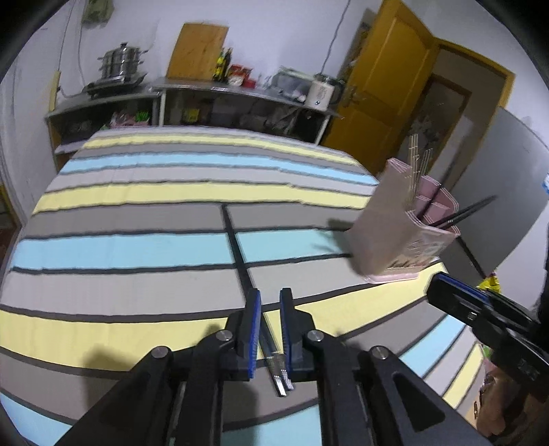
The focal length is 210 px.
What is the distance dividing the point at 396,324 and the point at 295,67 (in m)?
1.742

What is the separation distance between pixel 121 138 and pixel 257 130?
1226 millimetres

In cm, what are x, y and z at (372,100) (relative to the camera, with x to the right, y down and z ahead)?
(78.2, -107.9, 123.3)

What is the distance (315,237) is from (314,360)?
23.3cm

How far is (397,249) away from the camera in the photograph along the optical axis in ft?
0.739

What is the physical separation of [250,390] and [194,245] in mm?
162

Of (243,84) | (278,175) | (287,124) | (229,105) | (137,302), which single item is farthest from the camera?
(287,124)

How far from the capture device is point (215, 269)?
214 mm

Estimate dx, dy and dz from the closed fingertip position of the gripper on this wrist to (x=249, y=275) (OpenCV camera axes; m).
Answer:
(-0.023, 0.003, 0.092)

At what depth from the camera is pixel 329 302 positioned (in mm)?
226

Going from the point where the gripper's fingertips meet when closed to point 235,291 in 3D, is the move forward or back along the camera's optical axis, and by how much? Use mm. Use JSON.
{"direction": "forward", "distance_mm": 74}

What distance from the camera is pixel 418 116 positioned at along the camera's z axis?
245.6 centimetres

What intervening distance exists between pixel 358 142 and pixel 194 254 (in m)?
1.771

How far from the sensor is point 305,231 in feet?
0.968

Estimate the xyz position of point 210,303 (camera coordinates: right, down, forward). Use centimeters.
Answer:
(-5.8, 6.1, 18.8)

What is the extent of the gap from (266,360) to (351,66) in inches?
69.23

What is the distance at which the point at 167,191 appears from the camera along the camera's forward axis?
0.888ft

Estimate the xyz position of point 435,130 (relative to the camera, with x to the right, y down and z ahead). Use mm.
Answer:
(2956, -1971, 2543)

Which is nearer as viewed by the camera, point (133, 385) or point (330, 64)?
point (133, 385)

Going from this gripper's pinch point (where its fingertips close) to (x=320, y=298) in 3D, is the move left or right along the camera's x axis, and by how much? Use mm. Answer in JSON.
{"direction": "right", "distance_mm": 55}

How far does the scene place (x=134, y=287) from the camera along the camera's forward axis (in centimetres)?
17.1

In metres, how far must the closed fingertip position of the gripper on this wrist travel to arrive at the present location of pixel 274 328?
0.077

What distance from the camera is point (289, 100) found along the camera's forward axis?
108.3cm

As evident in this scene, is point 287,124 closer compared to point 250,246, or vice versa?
point 250,246

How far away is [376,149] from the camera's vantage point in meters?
1.662

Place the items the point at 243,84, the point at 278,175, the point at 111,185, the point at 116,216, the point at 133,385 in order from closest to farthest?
the point at 133,385, the point at 116,216, the point at 111,185, the point at 278,175, the point at 243,84

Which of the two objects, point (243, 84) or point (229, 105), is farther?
point (229, 105)
